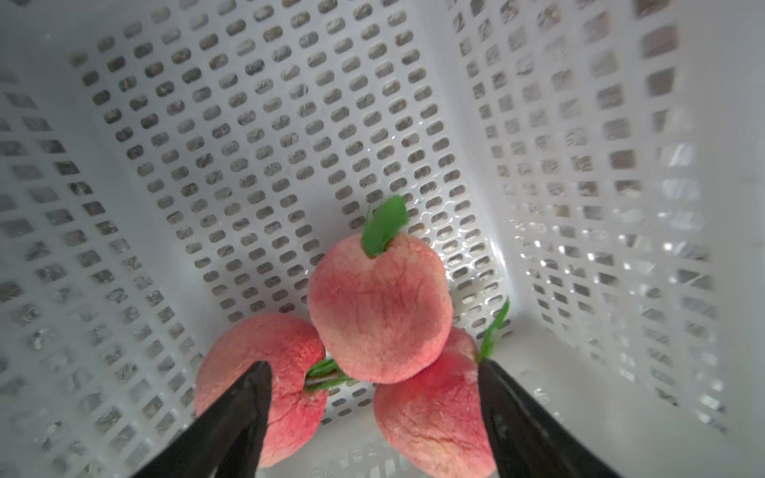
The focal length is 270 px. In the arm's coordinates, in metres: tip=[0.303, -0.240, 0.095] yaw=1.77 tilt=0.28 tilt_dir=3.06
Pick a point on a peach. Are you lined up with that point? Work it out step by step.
Peach: pixel (277, 339)
Going straight down, the gripper lands at: (374, 348)
Error right in the picture ≈ -0.047 m
Error up in the picture ≈ -0.009 m, after correcting for the viewing angle (in raw pixels, the point is above the landing spot)
Picture right, in the arm's axes = (cos(yaw), sin(yaw)) = (cos(1.77), sin(1.77)) = (-0.198, 0.980)
Picture up, in the arm's axes = (-sin(yaw), cos(yaw)) = (-0.980, -0.198)
Move = error right * picture right + error up * picture up = -0.047 * (-0.198, 0.980) + (-0.009) * (-0.980, -0.198) = (0.018, -0.044) m
New position = tip + move = (0.303, -0.240) + (0.018, -0.044) = (0.321, -0.284) m
Length of the move = sqrt(0.018^2 + (-0.044)^2) = 0.048 m
Lined up (within 0.02 m)? 0.048 >= 0.02, so no
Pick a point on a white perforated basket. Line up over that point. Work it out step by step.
White perforated basket: pixel (211, 132)
Going straight down, the gripper lands at: (374, 348)
Error right in the picture ≈ -0.085 m
Error up in the picture ≈ 0.086 m
Picture right, in the arm's axes = (cos(yaw), sin(yaw)) = (cos(1.77), sin(1.77)) = (-0.198, 0.980)
Picture up, in the arm's axes = (-sin(yaw), cos(yaw)) = (-0.980, -0.198)
Move = error right * picture right + error up * picture up = -0.085 * (-0.198, 0.980) + 0.086 * (-0.980, -0.198) = (-0.067, -0.100) m
New position = tip + move = (0.303, -0.240) + (-0.067, -0.100) = (0.236, -0.340) m
Length of the move = sqrt((-0.067)^2 + (-0.100)^2) = 0.120 m
Lined up before moving (within 0.02 m)? 0.120 >= 0.02, so no
